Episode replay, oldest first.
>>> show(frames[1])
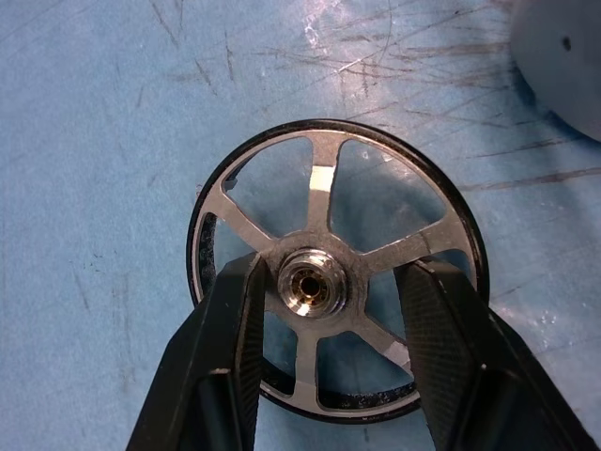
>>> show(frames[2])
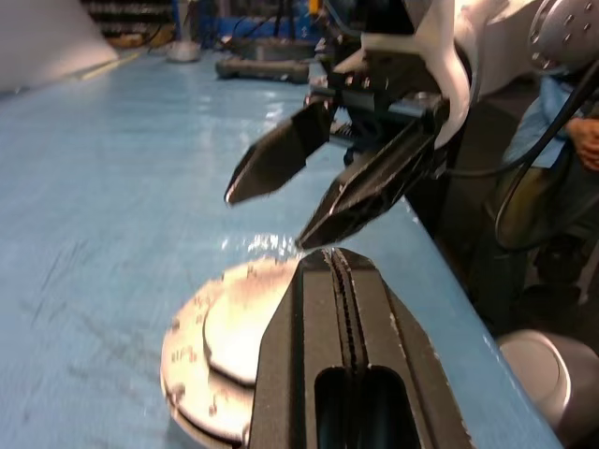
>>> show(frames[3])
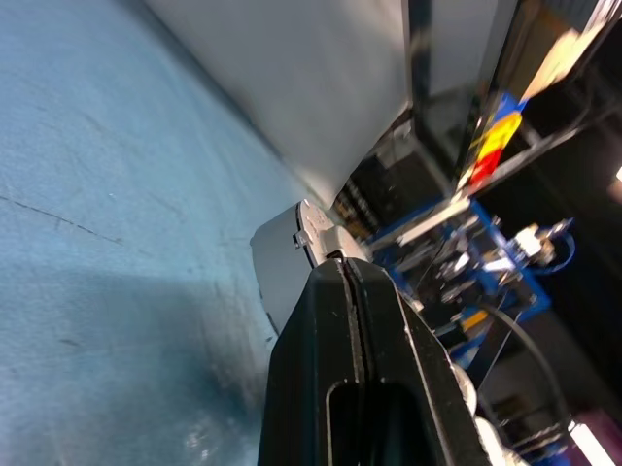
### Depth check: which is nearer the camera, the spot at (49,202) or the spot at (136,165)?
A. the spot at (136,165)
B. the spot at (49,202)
B

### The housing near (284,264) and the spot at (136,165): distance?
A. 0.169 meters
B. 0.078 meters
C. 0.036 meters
A

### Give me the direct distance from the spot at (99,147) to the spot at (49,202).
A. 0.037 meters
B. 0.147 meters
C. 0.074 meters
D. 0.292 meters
C

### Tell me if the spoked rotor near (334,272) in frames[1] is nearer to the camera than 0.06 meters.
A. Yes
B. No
B

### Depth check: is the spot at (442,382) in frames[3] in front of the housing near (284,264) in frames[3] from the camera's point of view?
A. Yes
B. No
A

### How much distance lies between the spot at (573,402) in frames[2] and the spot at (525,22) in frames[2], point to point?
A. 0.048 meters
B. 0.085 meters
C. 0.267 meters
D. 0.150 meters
C

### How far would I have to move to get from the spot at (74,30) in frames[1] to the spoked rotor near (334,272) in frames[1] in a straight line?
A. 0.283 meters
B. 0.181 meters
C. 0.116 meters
B

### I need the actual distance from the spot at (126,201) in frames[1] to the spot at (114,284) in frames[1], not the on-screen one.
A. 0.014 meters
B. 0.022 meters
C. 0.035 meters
C

